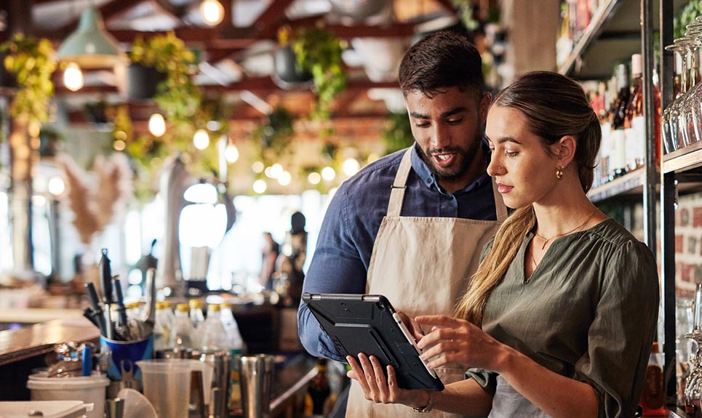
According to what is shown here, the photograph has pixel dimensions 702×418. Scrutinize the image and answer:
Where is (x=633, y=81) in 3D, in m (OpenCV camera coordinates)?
(0.88, -0.40, 2.56)

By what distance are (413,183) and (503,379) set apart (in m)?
0.67

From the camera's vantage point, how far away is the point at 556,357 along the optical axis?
158 centimetres

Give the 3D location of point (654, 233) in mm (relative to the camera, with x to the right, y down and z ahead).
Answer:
(763, 62, 2074)

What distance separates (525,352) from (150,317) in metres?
1.24

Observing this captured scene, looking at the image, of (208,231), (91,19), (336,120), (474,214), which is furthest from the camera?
(336,120)

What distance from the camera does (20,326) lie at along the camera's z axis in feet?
18.7

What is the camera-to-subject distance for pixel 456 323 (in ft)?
4.83

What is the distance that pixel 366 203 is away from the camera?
2191mm

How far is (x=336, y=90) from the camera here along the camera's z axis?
7039mm

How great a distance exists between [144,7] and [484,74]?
277 inches

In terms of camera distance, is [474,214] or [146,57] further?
[146,57]

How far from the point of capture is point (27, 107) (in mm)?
7074

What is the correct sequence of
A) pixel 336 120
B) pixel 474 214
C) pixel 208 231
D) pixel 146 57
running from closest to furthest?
1. pixel 474 214
2. pixel 208 231
3. pixel 146 57
4. pixel 336 120

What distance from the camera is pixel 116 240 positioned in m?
17.3

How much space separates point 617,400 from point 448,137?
777 mm

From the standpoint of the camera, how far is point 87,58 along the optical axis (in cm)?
569

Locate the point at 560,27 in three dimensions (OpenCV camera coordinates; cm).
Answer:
(101, -88, 399)

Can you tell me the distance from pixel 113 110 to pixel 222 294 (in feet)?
17.1

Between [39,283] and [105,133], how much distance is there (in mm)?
8298

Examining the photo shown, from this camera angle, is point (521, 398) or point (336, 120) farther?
point (336, 120)

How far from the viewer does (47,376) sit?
203 cm
